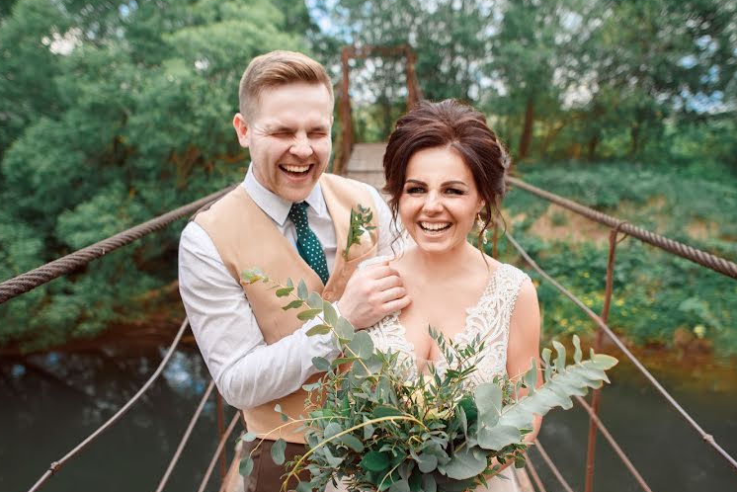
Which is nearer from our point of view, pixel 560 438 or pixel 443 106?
pixel 443 106

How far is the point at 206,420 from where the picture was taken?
280 inches

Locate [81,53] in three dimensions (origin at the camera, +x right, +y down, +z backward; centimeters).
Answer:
(-338, -227, -686)

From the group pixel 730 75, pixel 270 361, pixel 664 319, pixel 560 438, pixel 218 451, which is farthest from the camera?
pixel 730 75

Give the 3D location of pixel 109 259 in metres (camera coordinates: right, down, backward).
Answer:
(-3.33, 0.17, -7.46)

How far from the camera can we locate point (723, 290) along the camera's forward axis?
7257mm

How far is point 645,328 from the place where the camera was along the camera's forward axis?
7.07 m

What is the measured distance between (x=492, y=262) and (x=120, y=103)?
255 inches

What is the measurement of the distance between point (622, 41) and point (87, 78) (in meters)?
7.98

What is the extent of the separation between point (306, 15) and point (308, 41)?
1.41ft

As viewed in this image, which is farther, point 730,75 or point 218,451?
point 730,75

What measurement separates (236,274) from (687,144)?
10.7 metres

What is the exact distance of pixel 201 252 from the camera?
1282mm

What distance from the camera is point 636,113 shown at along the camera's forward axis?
992 centimetres

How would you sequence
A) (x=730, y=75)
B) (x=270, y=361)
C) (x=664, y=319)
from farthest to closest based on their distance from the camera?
(x=730, y=75) > (x=664, y=319) > (x=270, y=361)

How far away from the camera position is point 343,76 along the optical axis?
8.12 meters

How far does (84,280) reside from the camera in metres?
7.21

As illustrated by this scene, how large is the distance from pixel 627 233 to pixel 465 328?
0.63 meters

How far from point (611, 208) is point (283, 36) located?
5474mm

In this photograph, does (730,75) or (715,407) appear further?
(730,75)

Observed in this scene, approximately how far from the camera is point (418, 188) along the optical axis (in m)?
1.22

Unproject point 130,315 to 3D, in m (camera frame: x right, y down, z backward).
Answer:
(-3.33, 0.98, -8.11)

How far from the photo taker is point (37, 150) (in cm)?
687
